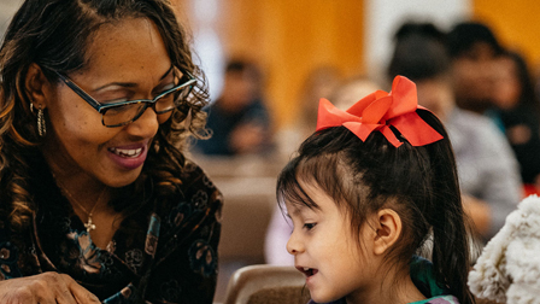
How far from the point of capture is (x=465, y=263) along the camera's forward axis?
1.35m

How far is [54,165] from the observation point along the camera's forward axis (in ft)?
5.15

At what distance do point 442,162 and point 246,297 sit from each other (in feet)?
1.48

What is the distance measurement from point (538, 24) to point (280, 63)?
2820 millimetres

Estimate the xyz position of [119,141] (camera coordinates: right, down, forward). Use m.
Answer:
(-0.24, -0.02, 1.45)

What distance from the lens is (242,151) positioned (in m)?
6.87

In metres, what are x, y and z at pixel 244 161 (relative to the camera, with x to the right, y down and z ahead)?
(-0.17, 0.06, 5.83)

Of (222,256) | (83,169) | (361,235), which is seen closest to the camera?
(361,235)

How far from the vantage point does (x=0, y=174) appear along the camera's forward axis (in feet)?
4.79

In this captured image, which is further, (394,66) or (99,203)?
(394,66)

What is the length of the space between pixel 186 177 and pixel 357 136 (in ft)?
1.28

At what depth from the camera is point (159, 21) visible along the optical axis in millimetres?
1475

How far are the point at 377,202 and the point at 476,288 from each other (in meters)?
0.39

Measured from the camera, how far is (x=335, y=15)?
32.9ft

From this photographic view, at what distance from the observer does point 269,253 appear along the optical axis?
264cm

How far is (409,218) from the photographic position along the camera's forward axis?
1.34m

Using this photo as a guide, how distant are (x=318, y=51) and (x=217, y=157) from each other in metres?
3.54

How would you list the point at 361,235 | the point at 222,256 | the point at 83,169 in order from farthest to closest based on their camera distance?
the point at 222,256, the point at 83,169, the point at 361,235

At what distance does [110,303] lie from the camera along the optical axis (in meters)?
1.44

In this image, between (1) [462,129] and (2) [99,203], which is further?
(1) [462,129]

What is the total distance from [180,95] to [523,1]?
27.7ft

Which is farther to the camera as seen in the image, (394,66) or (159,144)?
(394,66)

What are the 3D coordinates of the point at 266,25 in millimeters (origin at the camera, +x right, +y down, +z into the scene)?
(-34, -1431, 10170)
